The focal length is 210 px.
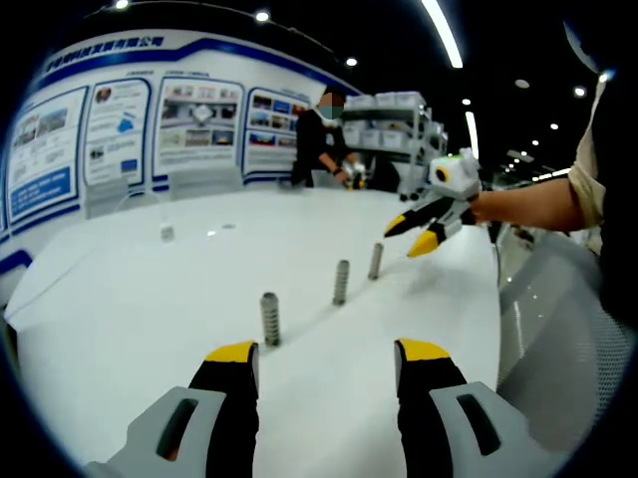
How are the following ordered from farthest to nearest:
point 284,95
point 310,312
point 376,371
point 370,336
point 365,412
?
point 284,95
point 310,312
point 370,336
point 376,371
point 365,412

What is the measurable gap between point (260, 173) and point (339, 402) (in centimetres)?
250.4

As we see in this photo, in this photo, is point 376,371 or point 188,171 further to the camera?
point 188,171

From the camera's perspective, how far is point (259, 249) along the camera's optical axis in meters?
0.395

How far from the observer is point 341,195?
1.241m

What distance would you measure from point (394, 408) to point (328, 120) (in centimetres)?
179.7

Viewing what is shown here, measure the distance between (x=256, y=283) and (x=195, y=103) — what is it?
217.3 cm

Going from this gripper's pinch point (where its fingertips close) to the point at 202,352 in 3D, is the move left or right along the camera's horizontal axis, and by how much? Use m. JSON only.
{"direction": "left", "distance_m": 0.116}

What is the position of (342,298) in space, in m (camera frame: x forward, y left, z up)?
(0.253, -0.025, -0.067)

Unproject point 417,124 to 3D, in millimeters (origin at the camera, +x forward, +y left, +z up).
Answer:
(1896, -1050, 1305)

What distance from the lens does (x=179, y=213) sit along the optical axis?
608 millimetres

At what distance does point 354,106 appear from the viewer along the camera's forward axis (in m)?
2.446

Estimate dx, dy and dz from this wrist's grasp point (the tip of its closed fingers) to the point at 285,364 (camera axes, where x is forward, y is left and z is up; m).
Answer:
(0.048, 0.035, -0.049)

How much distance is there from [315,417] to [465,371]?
151mm

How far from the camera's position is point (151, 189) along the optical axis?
1.454 metres

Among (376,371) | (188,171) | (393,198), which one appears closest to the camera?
(376,371)

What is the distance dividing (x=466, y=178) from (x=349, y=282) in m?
0.243

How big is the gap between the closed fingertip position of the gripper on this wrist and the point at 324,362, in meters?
0.073

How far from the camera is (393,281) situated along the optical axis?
32.0 centimetres

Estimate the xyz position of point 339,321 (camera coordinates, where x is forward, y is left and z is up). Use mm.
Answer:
(227, -20, -88)

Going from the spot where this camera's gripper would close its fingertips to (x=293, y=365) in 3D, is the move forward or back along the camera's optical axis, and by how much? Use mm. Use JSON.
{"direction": "forward", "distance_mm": 48}

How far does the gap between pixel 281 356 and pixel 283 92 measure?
2814mm

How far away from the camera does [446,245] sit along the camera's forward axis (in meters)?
0.519

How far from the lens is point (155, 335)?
15.6 cm

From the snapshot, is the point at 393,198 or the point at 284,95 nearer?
the point at 393,198

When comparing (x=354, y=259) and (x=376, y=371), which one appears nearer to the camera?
(x=376, y=371)

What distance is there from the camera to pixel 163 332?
164mm
